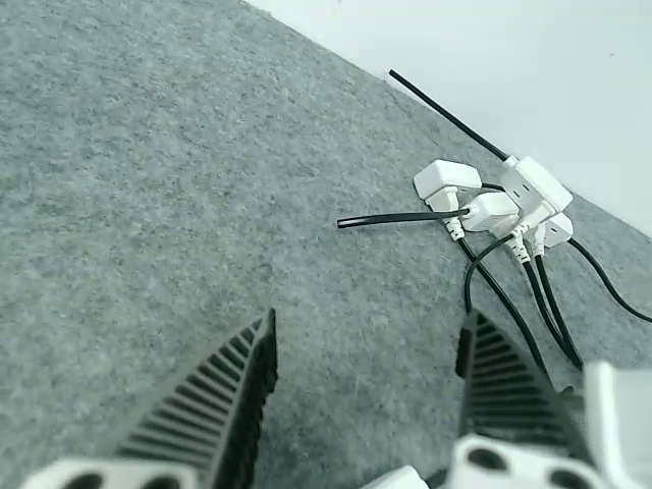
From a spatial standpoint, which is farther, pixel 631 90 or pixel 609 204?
pixel 609 204

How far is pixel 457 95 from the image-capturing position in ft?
1.51

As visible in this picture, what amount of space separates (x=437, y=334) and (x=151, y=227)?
0.18 m

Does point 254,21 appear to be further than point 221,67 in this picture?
Yes

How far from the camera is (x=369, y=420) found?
224 millimetres

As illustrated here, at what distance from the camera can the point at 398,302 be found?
284 mm

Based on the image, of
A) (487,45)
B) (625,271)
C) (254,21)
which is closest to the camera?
(254,21)

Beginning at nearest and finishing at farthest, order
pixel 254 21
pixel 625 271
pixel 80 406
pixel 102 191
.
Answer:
1. pixel 80 406
2. pixel 102 191
3. pixel 254 21
4. pixel 625 271

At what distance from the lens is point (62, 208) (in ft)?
0.67

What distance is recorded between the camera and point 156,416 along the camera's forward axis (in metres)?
0.08

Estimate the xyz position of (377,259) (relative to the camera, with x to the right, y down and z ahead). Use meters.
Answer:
(0.034, 0.009, 0.297)

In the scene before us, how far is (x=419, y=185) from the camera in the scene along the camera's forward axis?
364mm

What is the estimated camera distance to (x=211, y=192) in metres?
0.26

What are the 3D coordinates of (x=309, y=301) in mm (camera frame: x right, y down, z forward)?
(-8, 30, 247)

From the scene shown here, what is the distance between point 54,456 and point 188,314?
0.239 feet

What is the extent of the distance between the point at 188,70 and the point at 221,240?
13.6 cm

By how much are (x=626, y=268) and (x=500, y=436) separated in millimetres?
514

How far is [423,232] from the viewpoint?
1.117 ft

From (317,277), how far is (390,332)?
0.175 ft

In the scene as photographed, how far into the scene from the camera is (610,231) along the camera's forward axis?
21.21 inches

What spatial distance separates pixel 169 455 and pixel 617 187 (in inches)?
23.75

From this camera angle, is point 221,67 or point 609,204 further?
point 609,204

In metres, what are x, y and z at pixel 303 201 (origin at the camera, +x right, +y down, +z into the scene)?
(-0.013, -0.028, 0.291)
